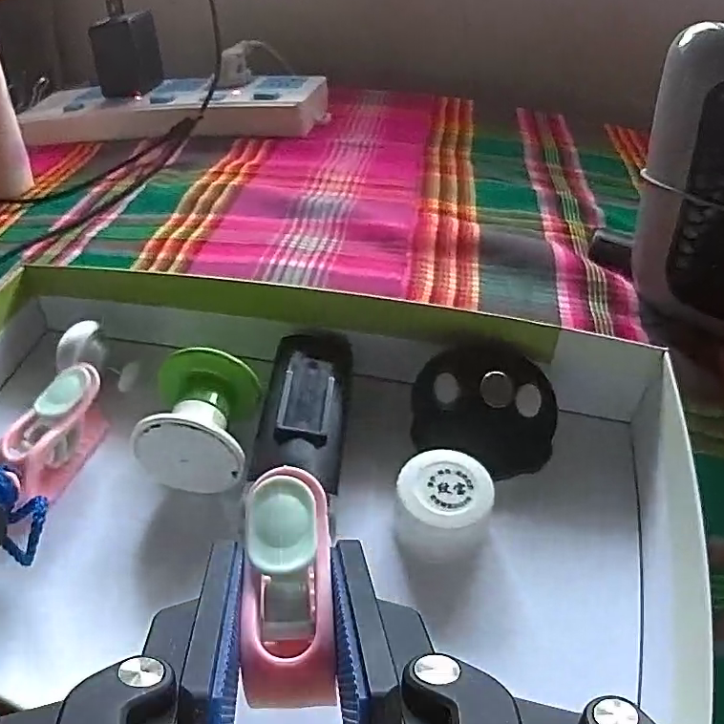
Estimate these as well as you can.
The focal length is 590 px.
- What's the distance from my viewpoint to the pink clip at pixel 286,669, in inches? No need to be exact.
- About 4 inches from the camera.
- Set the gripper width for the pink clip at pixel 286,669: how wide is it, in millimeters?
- Close to 17 millimeters.
